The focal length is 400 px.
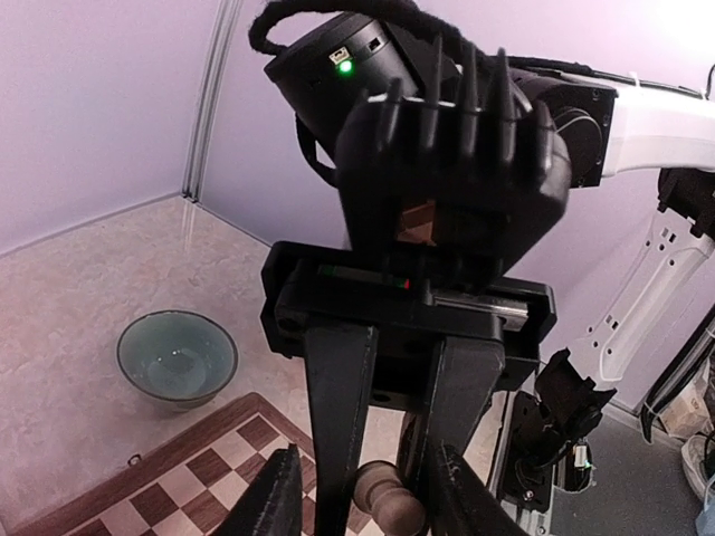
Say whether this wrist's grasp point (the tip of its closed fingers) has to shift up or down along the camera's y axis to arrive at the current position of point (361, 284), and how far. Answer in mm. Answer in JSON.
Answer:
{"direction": "up", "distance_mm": 46}

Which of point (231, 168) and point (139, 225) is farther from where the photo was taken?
point (231, 168)

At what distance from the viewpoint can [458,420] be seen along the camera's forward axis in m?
0.10

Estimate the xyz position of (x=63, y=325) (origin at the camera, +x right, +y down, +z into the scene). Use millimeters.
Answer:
(-355, 68, 379)

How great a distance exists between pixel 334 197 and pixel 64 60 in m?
0.51

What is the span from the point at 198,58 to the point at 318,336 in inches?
29.18

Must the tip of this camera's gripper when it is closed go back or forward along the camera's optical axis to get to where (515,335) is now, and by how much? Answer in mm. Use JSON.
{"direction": "forward", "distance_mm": 39}

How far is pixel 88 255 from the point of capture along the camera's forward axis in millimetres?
498

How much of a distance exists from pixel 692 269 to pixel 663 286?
0.116 feet

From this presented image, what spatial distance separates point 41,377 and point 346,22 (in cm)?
42.9

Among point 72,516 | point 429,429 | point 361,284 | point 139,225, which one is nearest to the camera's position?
point 429,429

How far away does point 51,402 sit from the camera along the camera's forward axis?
296mm

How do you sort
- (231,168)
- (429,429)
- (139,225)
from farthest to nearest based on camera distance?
(231,168) → (139,225) → (429,429)

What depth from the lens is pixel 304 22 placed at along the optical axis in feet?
1.94

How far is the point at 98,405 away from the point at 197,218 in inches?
17.15

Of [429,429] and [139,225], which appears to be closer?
[429,429]

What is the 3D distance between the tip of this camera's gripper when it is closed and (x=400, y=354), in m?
0.04

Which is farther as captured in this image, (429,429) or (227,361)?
(227,361)

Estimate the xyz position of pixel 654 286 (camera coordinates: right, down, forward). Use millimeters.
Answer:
(286, 17, 309)

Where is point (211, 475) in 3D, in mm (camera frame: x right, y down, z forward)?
(-125, 176, 289)

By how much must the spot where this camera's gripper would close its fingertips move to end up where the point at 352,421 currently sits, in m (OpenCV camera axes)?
(-0.003, -0.010, 0.005)

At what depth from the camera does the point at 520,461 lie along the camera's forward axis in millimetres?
414

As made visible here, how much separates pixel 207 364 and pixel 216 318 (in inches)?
4.71

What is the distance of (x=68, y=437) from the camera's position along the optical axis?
277 millimetres

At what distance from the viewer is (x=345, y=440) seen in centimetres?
9.7

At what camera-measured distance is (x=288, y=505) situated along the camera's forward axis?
0.218 feet

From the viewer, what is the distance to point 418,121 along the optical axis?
0.168ft
